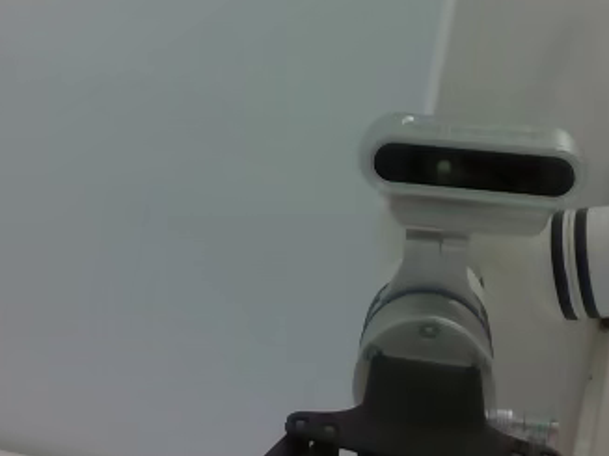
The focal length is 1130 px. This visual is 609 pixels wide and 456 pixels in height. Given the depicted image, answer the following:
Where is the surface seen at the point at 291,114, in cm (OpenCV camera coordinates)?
(-1.0, -8.6, 84.9)

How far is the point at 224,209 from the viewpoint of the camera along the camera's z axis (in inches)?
33.82

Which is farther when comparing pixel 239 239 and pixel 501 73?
pixel 501 73

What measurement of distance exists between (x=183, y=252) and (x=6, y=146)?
6.20 inches

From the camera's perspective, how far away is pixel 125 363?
87.6 centimetres

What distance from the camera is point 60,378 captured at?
0.879 meters

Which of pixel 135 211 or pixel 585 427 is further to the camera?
pixel 585 427

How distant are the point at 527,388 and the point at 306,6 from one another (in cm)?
110.3

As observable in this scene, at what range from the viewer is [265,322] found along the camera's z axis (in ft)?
2.847

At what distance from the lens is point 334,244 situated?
85.6 centimetres

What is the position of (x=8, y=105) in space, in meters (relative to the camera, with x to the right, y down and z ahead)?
(-0.226, -0.094, 0.857)

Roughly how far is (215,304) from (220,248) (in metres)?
0.043

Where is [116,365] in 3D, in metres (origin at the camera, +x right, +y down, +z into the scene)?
(-0.144, 0.106, 0.876)

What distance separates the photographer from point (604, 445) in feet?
5.847

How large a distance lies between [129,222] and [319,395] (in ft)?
0.641

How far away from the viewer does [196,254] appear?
2.836 feet

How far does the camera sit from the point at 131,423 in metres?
0.880

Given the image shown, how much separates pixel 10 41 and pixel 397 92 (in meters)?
0.296

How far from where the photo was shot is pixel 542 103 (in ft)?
5.240

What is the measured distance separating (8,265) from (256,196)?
198 mm
